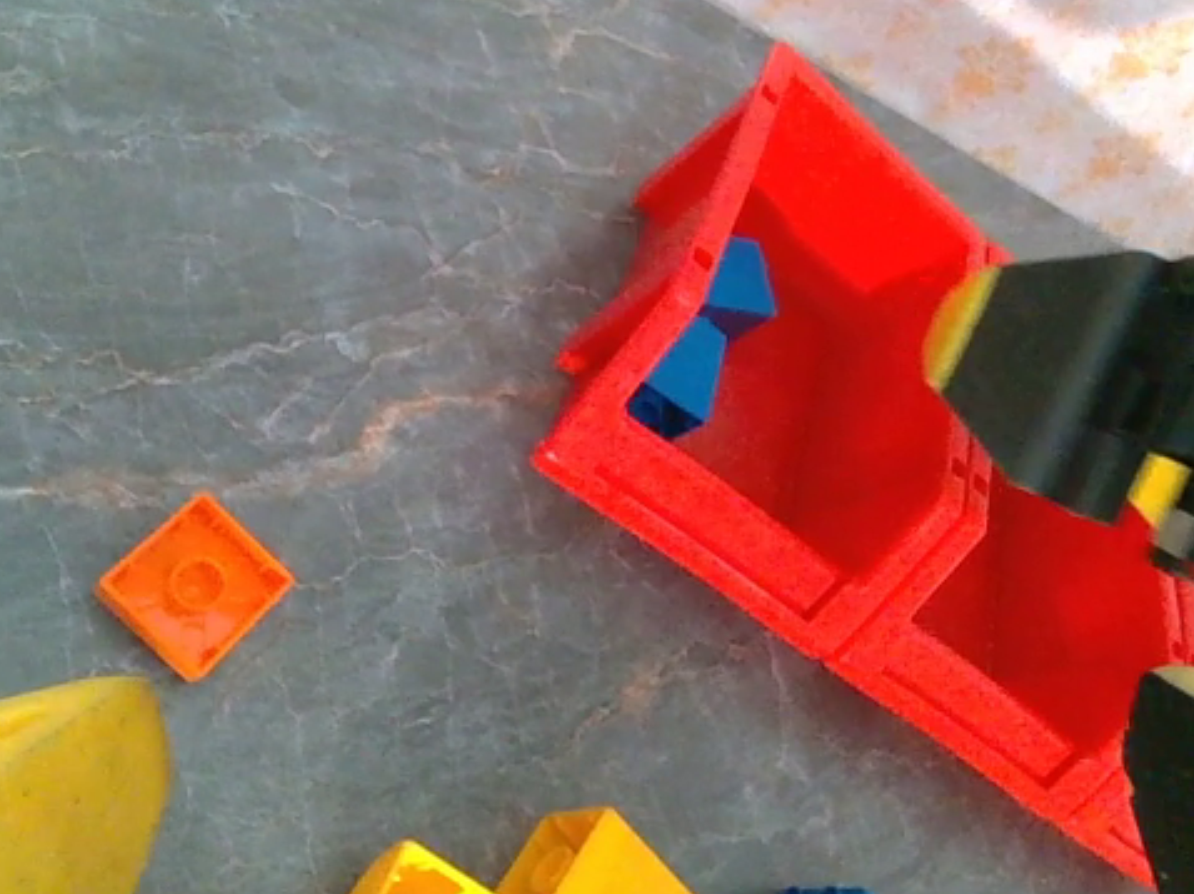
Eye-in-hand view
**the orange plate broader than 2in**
no

